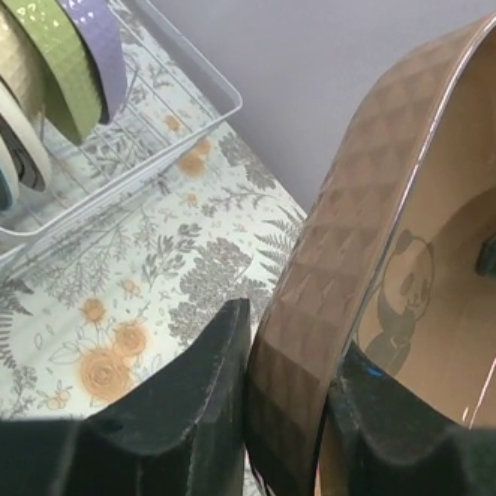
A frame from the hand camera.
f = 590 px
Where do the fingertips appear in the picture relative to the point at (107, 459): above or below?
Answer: Above.
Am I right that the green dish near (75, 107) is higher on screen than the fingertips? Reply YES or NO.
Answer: YES.
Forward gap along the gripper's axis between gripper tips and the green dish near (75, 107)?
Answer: 24.6 cm.
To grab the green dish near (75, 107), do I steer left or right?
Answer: Left.
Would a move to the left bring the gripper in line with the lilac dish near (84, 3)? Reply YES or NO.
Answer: YES.
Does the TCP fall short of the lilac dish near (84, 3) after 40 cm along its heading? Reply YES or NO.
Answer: NO.
